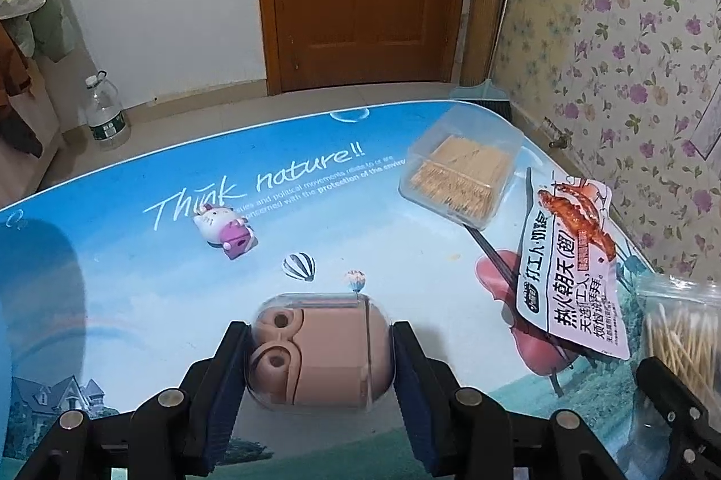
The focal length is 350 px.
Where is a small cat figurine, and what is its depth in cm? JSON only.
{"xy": [227, 228], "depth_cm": 17.8}
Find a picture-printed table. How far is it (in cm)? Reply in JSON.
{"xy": [139, 310], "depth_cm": 16.2}
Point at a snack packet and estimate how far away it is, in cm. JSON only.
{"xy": [571, 276], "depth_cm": 16.1}
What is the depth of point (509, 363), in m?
0.139
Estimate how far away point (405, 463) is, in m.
0.113
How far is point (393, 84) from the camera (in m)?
1.551
